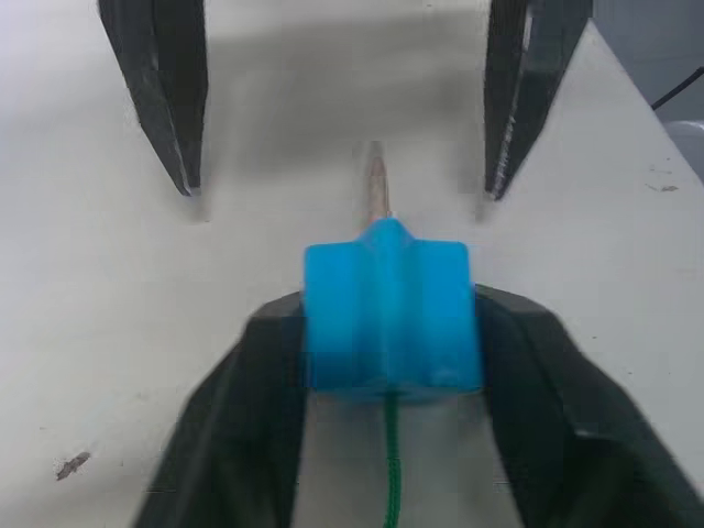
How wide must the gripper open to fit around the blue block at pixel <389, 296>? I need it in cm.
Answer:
3.1 cm.
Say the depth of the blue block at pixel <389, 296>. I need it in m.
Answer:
0.077 m.
